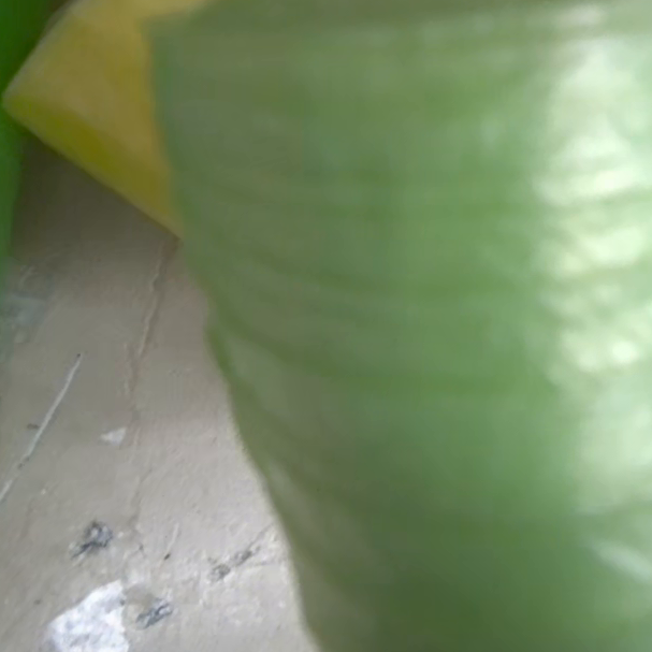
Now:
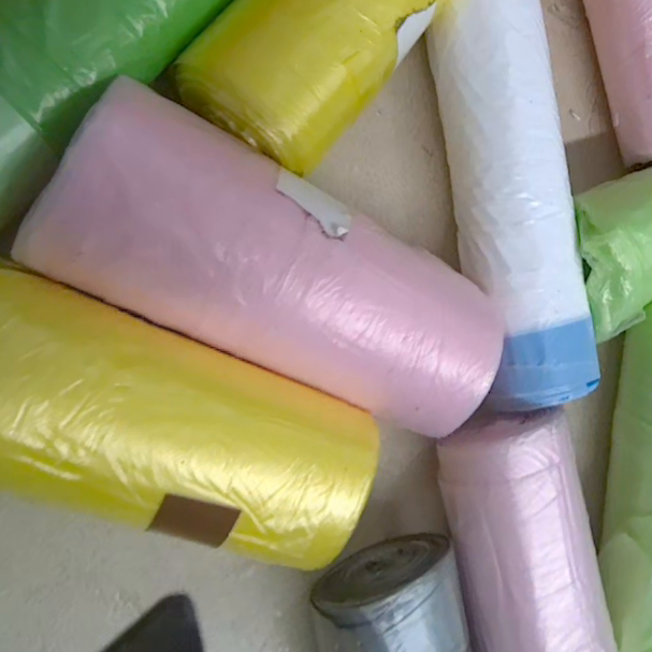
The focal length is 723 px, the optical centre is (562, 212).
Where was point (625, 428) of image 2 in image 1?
out of view
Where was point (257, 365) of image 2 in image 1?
hidden
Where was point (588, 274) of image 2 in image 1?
out of view
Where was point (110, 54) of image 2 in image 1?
out of view
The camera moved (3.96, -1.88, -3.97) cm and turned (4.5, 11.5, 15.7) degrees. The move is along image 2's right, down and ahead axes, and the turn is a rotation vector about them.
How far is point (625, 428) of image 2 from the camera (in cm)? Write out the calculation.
Same point in image 1: out of view, so can't triangulate
Depth by eye ~ 29.2 cm
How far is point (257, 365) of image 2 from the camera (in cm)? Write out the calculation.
Same point in image 1: hidden, so can't triangulate
Depth by eye ~ 20.5 cm
